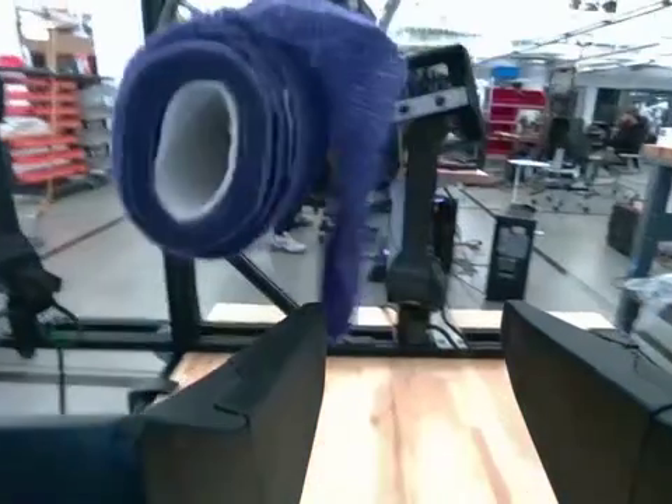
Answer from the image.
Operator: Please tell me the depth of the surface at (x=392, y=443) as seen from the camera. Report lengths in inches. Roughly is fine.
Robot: Depth: 21 in.
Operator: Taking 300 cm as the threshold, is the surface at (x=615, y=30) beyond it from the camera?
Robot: Yes
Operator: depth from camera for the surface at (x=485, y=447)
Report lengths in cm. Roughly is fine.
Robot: Estimated at 53 cm.
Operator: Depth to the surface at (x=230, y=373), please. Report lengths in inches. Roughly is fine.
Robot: Around 3 in.
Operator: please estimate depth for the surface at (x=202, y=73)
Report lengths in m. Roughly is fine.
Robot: Its depth is about 0.09 m.
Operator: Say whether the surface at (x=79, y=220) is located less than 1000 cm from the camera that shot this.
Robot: Yes
